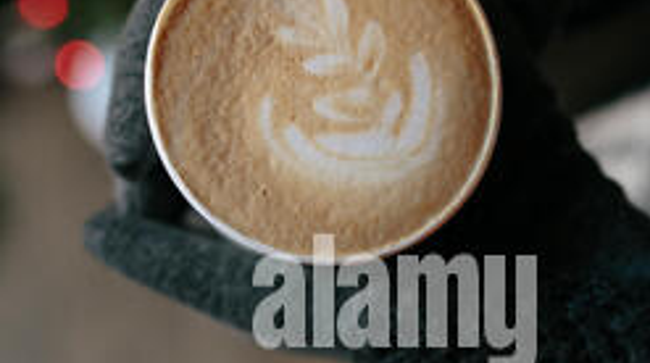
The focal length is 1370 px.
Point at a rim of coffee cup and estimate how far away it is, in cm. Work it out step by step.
Location: (488, 132)
Opposite edges: (146, 56), (498, 130)
Size in the image = √((498 − 146)² + (130 − 56)²) = 360 px
Real size ≈ 8.9 cm
Distance from the camera = focal length × real size ÷ size in the image = 1370 × 8.9 ÷ 360 = 33.9 cm
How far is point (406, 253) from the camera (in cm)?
35.6
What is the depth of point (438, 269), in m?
0.36
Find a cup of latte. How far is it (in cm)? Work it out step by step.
Location: (322, 85)
Opposite edges: (164, 3), (485, 167)
Size in the image = √((485 − 164)² + (167 − 3)²) = 360 px
Real size ≈ 9.1 cm
Distance from the camera = focal length × real size ÷ size in the image = 1370 × 9.1 ÷ 360 = 34.6 cm
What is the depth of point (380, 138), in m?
0.35
